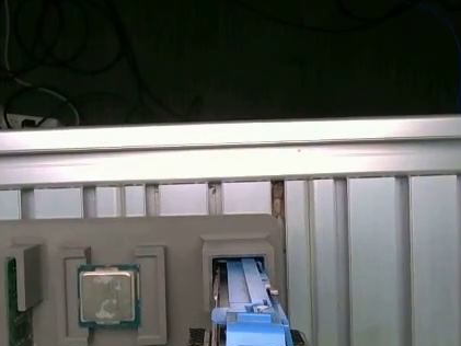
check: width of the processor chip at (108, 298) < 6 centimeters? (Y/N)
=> Y
